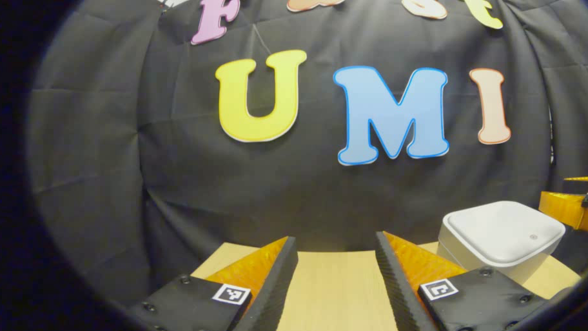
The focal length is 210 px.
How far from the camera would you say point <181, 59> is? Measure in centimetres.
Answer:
64.1 centimetres
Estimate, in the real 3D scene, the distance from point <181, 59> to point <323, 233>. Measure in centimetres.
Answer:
93.3 centimetres
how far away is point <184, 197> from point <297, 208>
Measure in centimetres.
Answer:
45.3 centimetres
